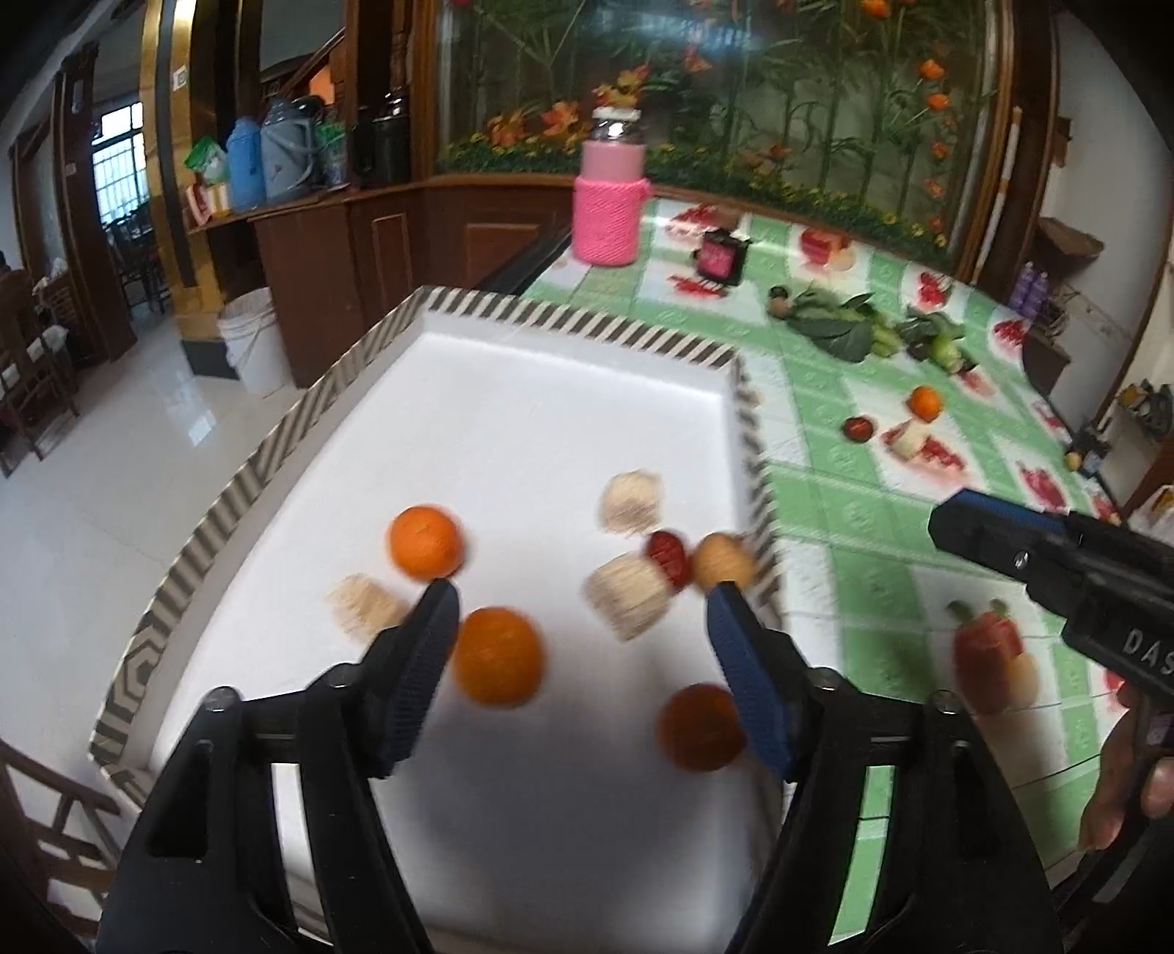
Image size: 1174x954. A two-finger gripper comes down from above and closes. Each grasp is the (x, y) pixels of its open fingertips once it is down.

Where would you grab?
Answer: [[569, 640], [671, 568]]

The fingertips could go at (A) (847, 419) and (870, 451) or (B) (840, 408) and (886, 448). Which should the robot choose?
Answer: A

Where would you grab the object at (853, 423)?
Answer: [[839, 409], [877, 463]]

